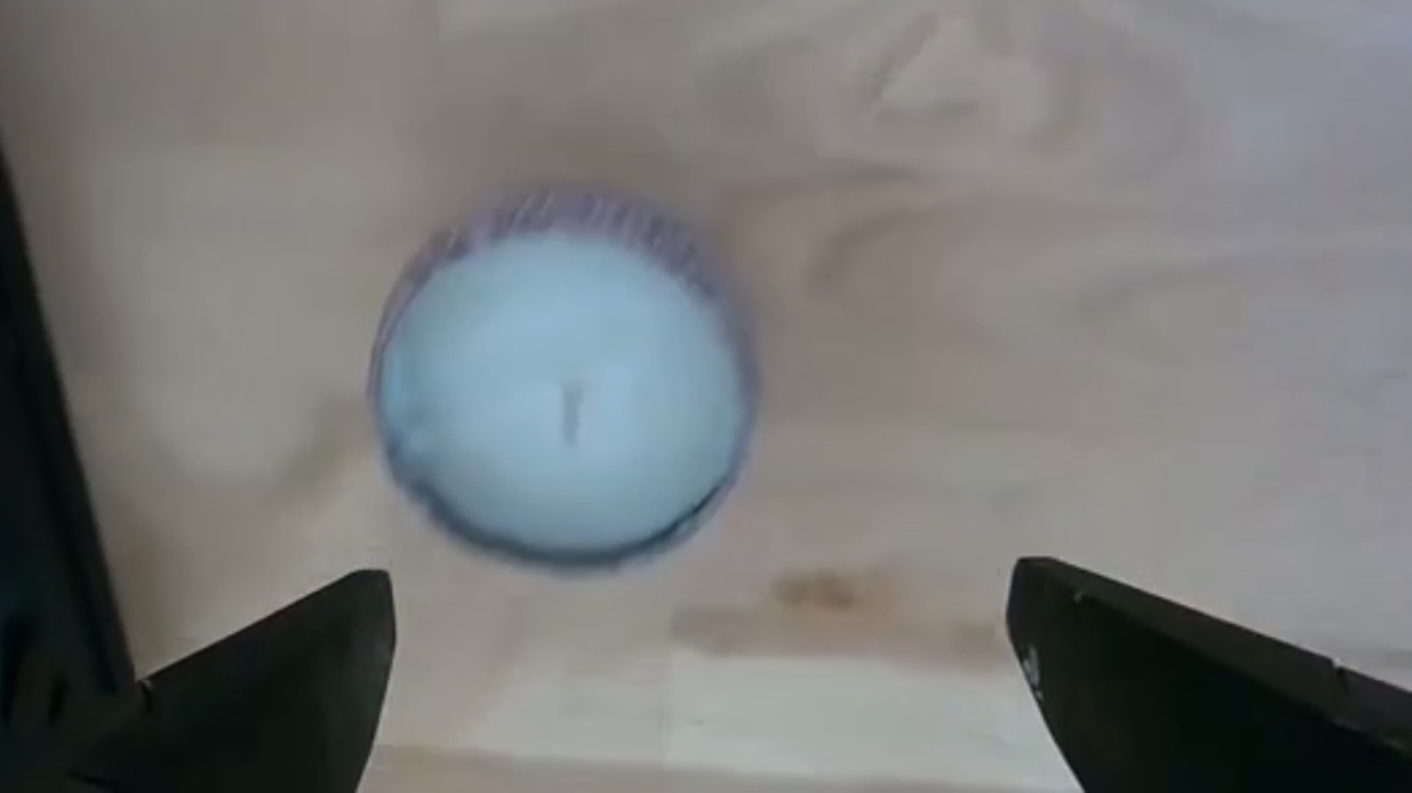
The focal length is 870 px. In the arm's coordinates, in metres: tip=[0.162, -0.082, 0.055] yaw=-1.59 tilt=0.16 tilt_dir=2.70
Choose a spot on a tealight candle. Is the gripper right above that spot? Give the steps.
Tealight candle: at (563, 409)
Spot straight below the gripper: (693, 463)
Error right in the image: about -0.020 m
Error up in the image: about 0.010 m
Image right, in the arm's axes = (cos(yaw), sin(yaw)) = (cos(-1.59), sin(-1.59)) = (-0.019, -1.000)
Image up, in the arm's axes = (-sin(yaw), cos(yaw)) = (1.000, -0.019)
Move = error right * image right + error up * image up = -0.020 * (-0.019, -1.000) + 0.010 * (1.000, -0.019) = (0.010, 0.020) m
Goal = tip + move = (0.162, -0.082) + (0.010, 0.020) = (0.172, -0.062) m
Distance to move = sqrt(0.010^2 + 0.020^2) = 0.022 m
Lined up (within 0.02 m)? 0.022 >= 0.02, so no
